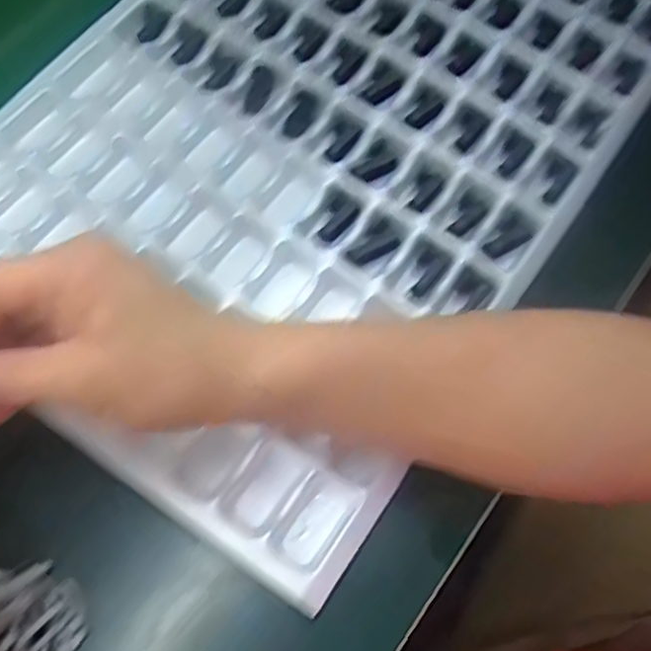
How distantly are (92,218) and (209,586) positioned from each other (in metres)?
0.219

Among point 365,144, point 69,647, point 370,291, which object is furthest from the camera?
point 365,144

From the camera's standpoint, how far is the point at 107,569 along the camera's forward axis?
0.330 metres

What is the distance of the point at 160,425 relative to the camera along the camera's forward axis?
0.284 metres

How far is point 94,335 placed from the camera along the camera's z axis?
265 millimetres

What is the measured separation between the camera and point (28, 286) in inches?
10.60

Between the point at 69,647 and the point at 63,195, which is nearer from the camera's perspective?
the point at 69,647

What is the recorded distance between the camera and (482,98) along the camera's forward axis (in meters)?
0.452

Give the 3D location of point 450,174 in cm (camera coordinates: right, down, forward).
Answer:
(7.3, -8.8, 42.4)

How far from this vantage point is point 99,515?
1.104 feet

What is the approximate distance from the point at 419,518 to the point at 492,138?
237mm

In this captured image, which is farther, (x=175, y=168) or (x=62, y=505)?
(x=175, y=168)

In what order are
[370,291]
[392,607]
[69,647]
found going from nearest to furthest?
[69,647] → [392,607] → [370,291]

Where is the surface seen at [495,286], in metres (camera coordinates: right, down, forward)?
(0.097, -0.021, 0.410)

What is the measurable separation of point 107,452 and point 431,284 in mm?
204

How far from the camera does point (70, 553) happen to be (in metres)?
0.331

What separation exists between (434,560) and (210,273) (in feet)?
0.645

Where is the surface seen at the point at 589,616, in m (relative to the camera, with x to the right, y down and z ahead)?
(0.194, 0.217, 0.514)

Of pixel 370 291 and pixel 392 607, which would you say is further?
pixel 370 291

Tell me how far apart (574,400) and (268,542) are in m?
0.159

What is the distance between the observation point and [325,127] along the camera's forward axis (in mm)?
438

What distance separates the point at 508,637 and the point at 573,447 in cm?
26.5

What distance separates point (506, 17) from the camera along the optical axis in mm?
484
